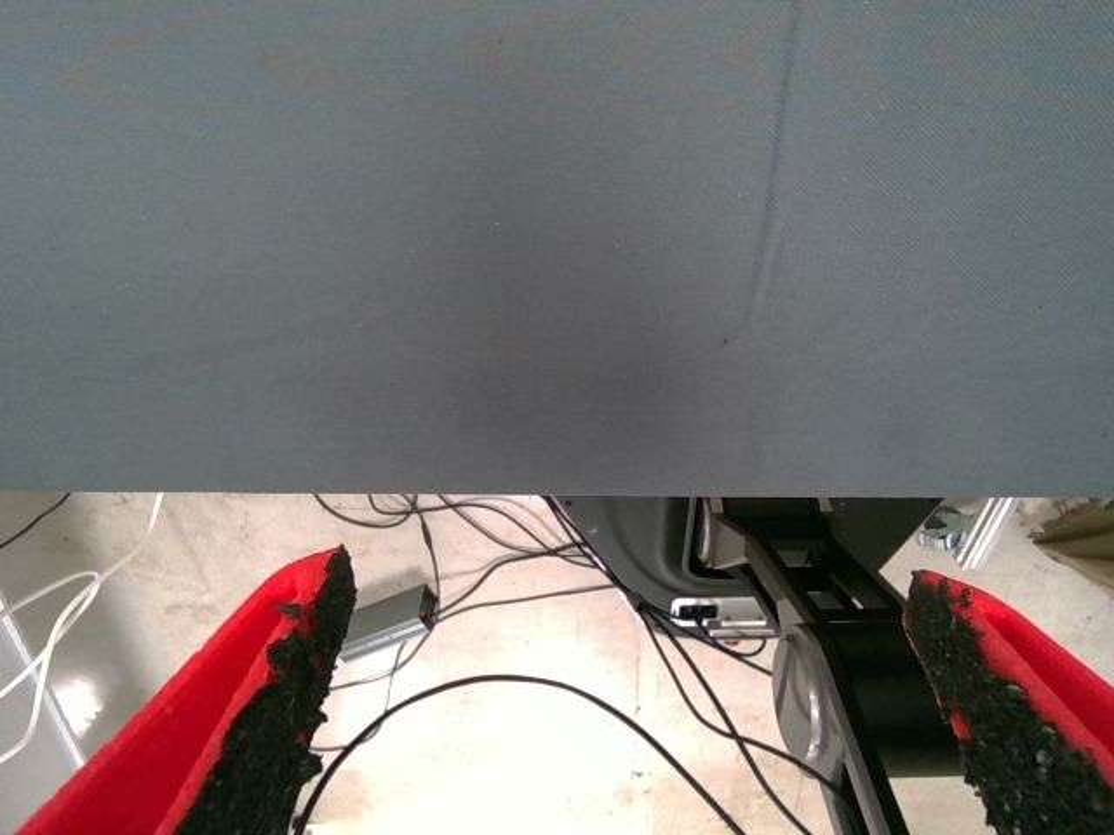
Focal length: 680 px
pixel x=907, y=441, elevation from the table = 0 mm
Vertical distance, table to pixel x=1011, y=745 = 173 mm
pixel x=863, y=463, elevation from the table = 0 mm
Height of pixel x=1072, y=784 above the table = 178 mm
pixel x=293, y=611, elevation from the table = 159 mm
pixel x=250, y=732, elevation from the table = 174 mm
